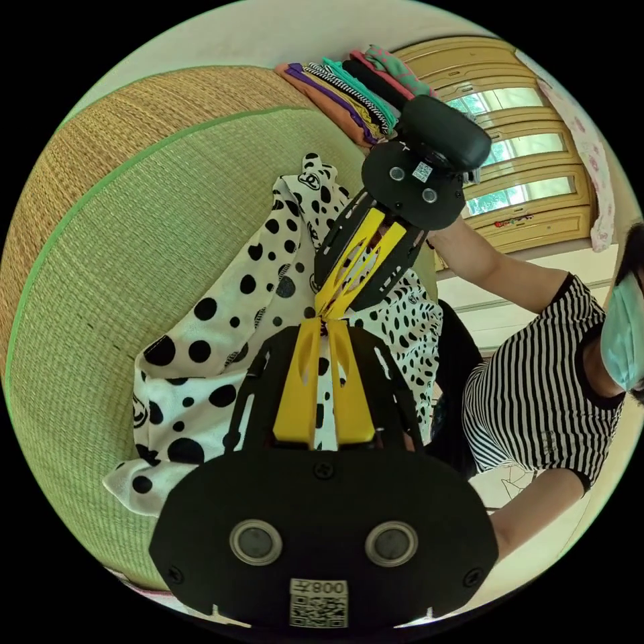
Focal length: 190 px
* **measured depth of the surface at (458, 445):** 45 cm.
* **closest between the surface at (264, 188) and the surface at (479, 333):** The surface at (264, 188).
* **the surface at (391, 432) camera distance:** 6 cm.
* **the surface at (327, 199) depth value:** 27 cm.
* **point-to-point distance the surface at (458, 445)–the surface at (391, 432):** 66 cm.
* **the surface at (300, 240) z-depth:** 24 cm.
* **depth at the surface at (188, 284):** 14 cm.
